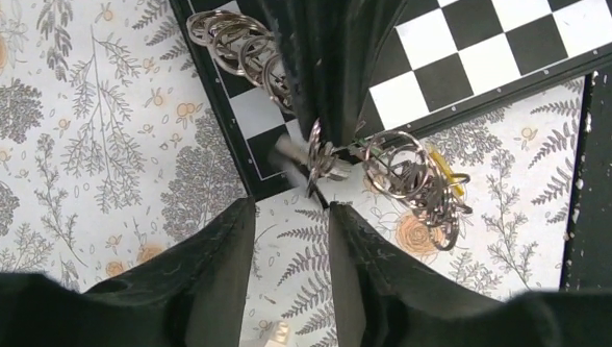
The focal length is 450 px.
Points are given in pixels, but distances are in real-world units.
Operator: What's the spatial distance between pixel (262,155) and pixel (520,197)? Roughly is fine.
Robot: 8 inches
Operator: Let me know the depth of pixel (581,15). Roughly is fine.
Robot: 13 inches
Operator: What is the true 3D distance from pixel (581,15) to pixel (206,146)? Roughly is fine.
Robot: 12 inches
Operator: how far apart pixel (520,249) and pixel (529,162)
Roughly is fine.
Robot: 3 inches
Operator: Need depth of pixel (529,162) from the camera. Roughly is fine.
Robot: 14 inches
